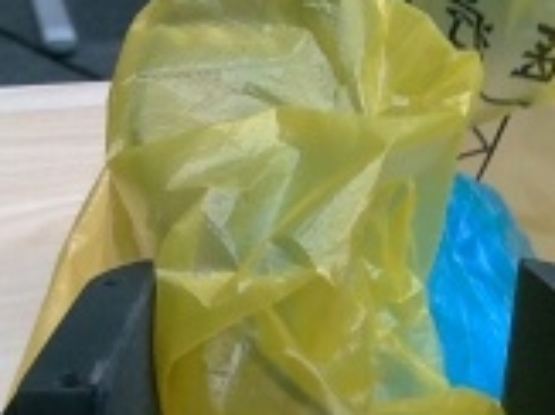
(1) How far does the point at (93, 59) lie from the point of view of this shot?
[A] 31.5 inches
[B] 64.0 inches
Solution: B
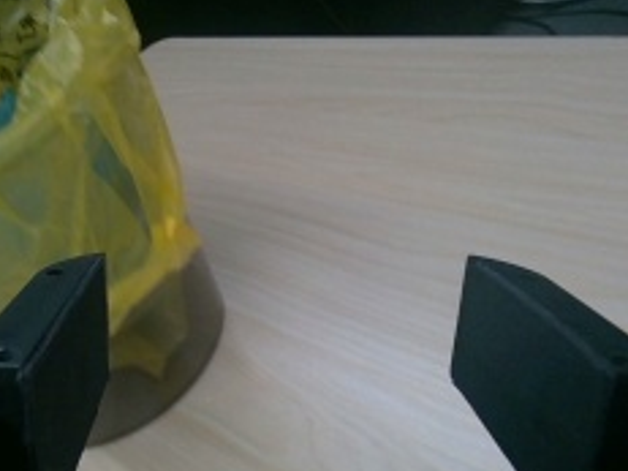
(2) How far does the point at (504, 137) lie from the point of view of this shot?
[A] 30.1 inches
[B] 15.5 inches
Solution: B
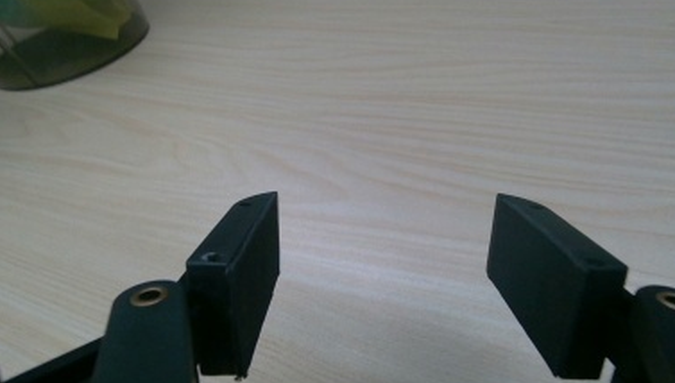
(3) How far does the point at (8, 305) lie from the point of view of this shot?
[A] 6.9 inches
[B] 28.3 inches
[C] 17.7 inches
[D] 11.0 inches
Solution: A
